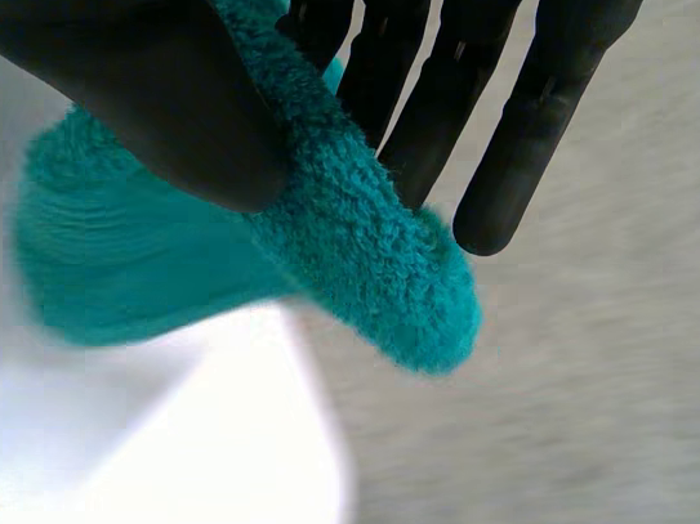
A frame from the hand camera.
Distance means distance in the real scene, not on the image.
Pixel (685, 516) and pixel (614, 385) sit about 17.0 cm from each other.
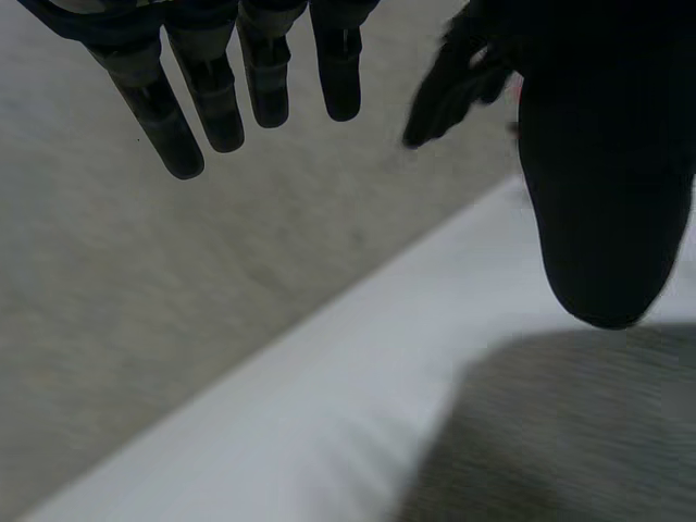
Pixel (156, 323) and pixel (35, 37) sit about 42.7 cm from each other.
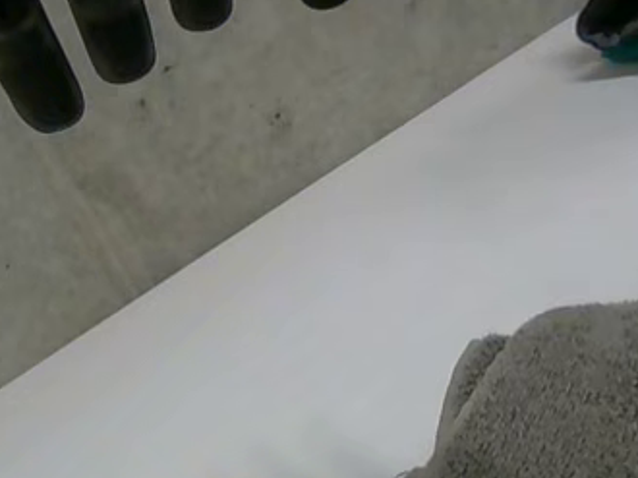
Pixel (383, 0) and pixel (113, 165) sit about 33.2 cm from each other.
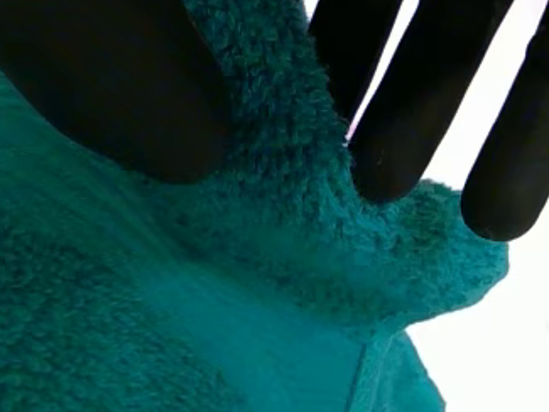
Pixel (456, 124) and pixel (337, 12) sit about 20.5 cm from each other.
